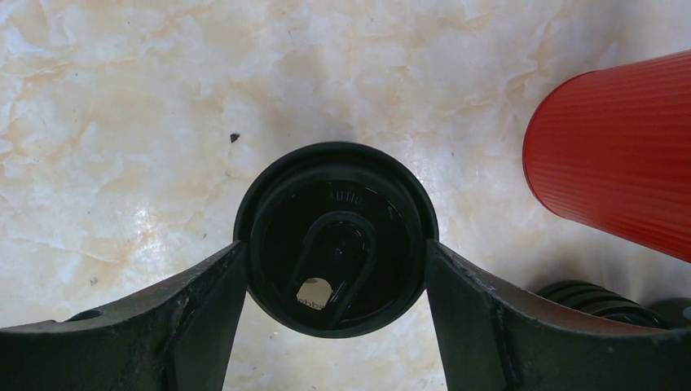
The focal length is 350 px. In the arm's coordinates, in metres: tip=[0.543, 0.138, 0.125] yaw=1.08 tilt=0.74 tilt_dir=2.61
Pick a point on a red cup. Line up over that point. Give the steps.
Red cup: at (608, 142)
Where the gripper would land: (336, 246)
Gap right in the picture ≈ 0.139 m
Gap up in the picture ≈ 0.046 m
Picture right, in the arm's axes = (cos(yaw), sin(yaw)) = (cos(1.08), sin(1.08)) = (0.471, 0.882)
Picture up, in the arm's axes = (-sin(yaw), cos(yaw)) = (-0.882, 0.471)
Move = gap right × picture right + gap up × picture up = 0.139 × (0.471, 0.882) + 0.046 × (-0.882, 0.471) = (0.025, 0.144) m
New position = tip + move = (0.543, 0.138) + (0.025, 0.144) = (0.568, 0.282) m
Length of the move = √(0.025² + 0.144²) = 0.146 m
Lined up to begin with (within 0.02 m)? 0.146 ≥ 0.02, so no
